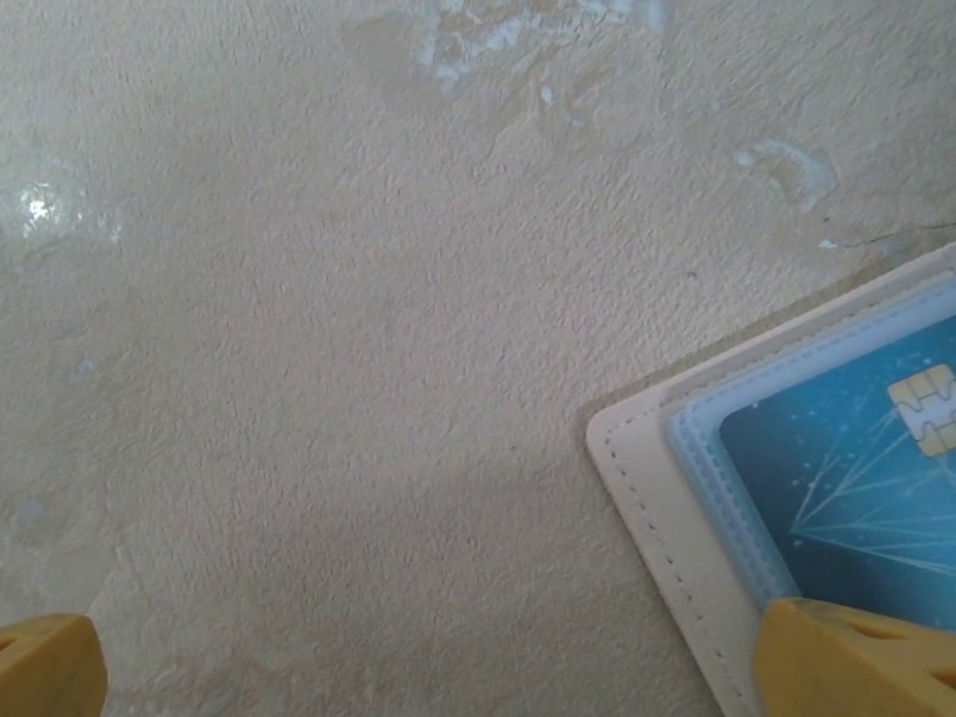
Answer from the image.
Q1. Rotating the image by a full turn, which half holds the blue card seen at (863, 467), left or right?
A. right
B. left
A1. A

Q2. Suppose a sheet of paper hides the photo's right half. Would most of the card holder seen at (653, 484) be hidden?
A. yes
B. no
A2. A

